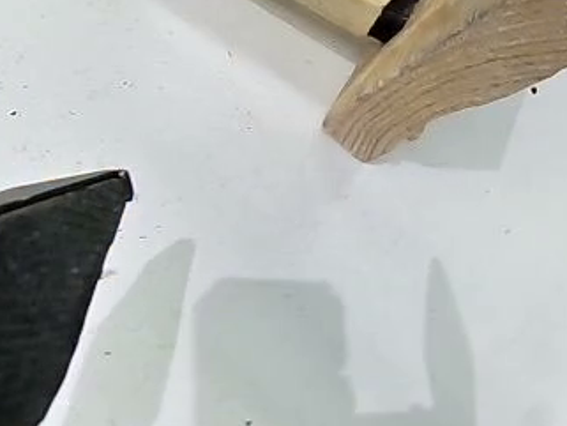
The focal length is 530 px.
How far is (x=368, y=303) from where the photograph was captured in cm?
17.4

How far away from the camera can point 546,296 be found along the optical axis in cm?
19.5

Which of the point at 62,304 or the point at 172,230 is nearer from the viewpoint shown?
the point at 62,304

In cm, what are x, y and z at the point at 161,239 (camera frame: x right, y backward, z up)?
(-3.3, -15.9, -0.7)

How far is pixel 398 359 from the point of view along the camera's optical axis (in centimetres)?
17.2

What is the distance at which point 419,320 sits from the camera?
0.177 metres

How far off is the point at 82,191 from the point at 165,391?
77 mm

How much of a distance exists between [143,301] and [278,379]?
0.142 ft

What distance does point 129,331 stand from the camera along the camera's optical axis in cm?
15.3

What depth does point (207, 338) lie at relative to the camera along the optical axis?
0.519 ft

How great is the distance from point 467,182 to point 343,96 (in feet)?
0.201

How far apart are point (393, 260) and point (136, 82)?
9.7 centimetres

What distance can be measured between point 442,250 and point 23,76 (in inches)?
5.43

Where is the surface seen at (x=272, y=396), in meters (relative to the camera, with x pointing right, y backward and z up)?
(-0.002, -0.160, -0.052)

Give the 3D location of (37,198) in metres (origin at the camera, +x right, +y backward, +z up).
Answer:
(-0.034, -0.084, 0.002)

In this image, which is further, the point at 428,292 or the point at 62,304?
the point at 428,292

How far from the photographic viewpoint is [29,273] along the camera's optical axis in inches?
3.21

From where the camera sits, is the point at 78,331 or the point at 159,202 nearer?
the point at 78,331

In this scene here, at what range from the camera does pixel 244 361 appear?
160mm

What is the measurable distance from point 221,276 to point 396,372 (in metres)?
0.063

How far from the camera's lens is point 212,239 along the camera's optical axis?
0.536 ft
